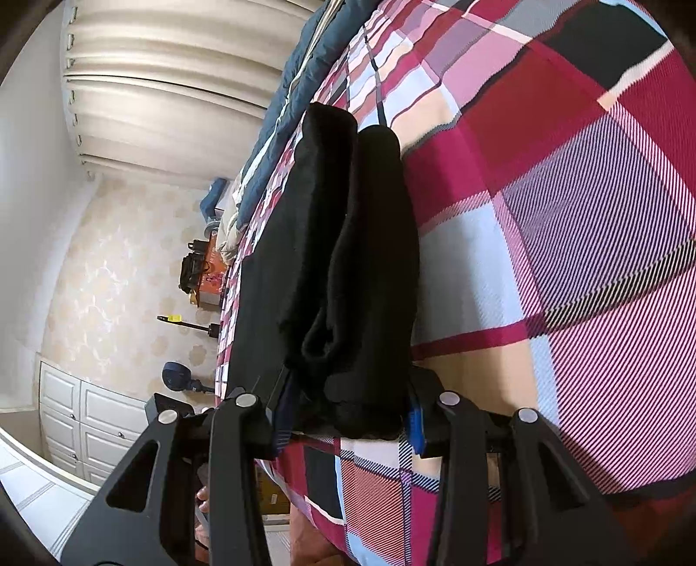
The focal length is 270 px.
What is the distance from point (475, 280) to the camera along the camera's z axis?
101 millimetres

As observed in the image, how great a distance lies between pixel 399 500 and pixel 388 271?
11.1cm

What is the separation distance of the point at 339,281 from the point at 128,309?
2455 millimetres

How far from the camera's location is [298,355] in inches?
3.63

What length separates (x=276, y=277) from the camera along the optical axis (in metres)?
0.196

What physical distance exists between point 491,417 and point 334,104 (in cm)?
49.5

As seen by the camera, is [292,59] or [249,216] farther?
[249,216]

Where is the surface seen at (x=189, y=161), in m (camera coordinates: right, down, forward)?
(-1.276, -0.953, 1.707)

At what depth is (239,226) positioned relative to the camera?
46.11 inches

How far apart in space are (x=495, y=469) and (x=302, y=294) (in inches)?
3.81

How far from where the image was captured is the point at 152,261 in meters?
1.900

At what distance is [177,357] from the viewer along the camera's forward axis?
1.806 m

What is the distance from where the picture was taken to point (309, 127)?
0.127 m

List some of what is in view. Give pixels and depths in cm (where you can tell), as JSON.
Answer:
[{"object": "bedspread", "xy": [566, 244], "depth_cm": 6.7}, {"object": "pants", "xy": [348, 244], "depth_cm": 10.0}, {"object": "white cabinet", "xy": [87, 418]}]

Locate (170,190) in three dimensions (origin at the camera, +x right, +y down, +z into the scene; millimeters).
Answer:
(-1751, -891, 2099)

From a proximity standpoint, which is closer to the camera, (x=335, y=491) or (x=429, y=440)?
(x=429, y=440)

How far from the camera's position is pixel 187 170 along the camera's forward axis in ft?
5.958
